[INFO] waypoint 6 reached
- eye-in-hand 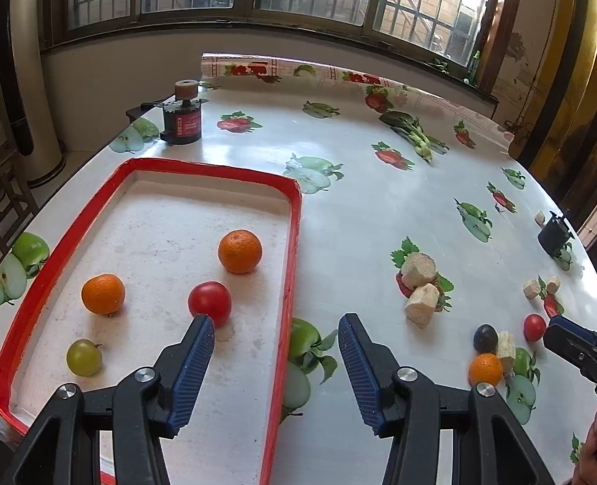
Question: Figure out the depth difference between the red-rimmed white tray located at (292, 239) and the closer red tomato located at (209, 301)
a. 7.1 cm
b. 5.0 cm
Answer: a

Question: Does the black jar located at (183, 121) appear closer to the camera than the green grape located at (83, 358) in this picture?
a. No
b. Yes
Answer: a

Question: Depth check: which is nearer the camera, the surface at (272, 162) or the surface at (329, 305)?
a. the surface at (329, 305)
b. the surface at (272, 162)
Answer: a

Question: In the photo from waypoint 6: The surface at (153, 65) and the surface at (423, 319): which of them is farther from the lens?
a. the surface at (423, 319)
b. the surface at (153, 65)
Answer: b

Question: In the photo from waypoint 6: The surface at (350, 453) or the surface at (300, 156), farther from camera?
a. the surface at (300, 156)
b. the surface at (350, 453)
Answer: a

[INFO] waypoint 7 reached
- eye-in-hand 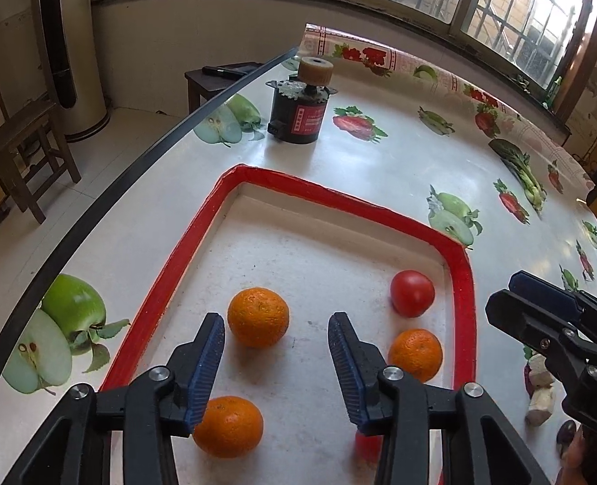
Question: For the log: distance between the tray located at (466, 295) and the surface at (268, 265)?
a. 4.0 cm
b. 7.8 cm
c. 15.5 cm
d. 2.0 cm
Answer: c

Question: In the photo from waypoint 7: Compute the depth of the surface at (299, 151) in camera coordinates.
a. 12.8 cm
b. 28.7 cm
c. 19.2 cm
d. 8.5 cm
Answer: b

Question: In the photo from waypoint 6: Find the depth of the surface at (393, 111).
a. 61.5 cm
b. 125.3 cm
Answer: a

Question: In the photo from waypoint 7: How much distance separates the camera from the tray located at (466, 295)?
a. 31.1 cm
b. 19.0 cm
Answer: b

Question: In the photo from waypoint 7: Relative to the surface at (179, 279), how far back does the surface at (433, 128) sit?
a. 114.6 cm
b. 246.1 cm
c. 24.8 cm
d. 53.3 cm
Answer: c

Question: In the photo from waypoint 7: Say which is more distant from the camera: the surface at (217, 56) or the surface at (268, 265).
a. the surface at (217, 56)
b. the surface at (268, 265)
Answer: a

